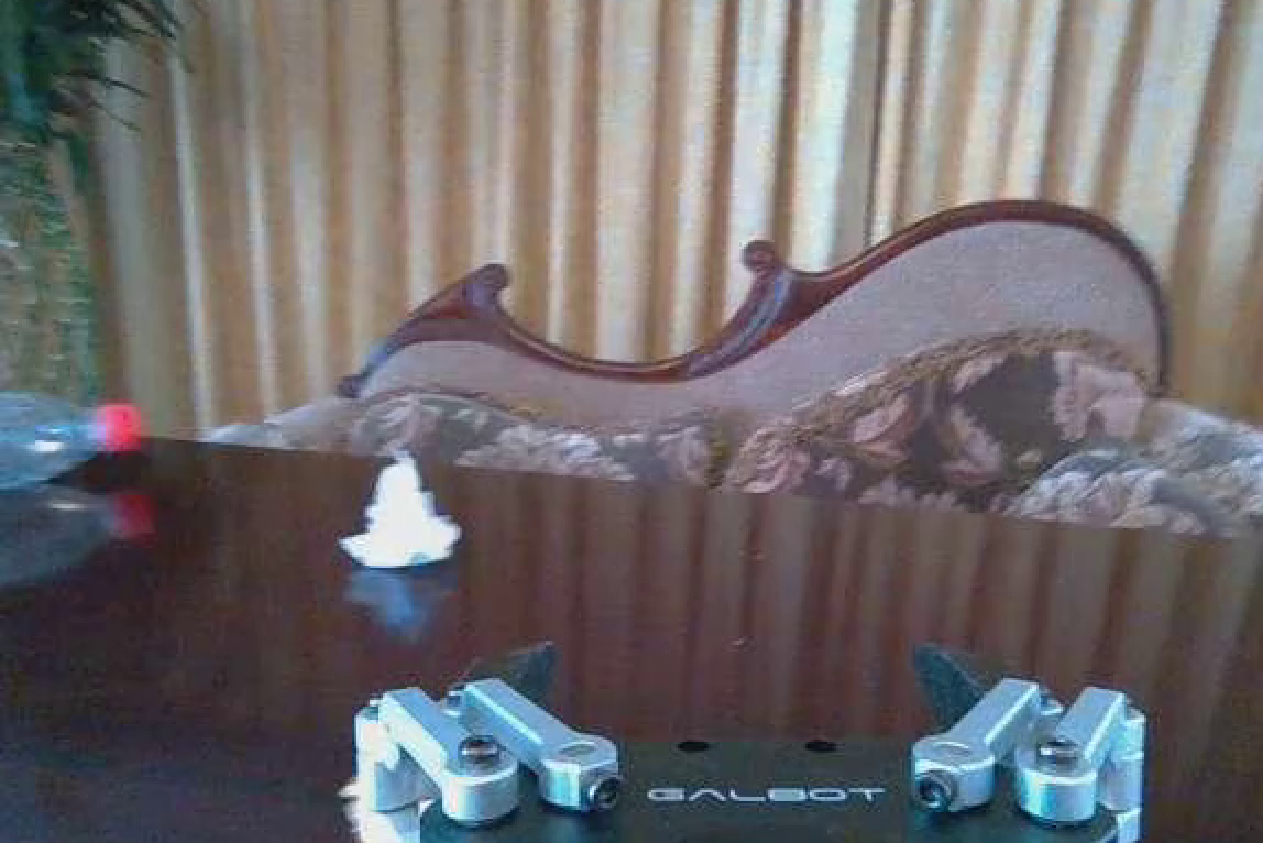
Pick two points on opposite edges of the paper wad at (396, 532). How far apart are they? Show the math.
Physical span ≈ 4.9 cm
Edges: (364, 565), (432, 496)
Span in the image = sqrt((432 - 364)^2 + (565 - 496)^2) = 97 px
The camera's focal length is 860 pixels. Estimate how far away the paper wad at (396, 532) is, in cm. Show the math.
Depth = focal length * physical span / span in the image = 860 * 4.9 / 97 = 43.4 cm
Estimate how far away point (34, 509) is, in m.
0.507
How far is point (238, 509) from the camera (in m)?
0.526
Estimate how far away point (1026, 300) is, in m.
1.606
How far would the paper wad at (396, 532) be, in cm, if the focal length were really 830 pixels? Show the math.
Depth = focal length * physical span / span in the image = 830 * 4.9 / 97 = 41.9 cm
